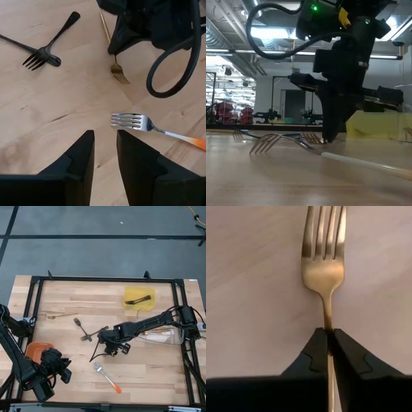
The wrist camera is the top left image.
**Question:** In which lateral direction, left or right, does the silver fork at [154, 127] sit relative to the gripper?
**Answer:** Going by the photo, right.

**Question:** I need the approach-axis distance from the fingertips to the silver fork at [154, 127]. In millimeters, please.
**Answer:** 171 mm from the fingertips.

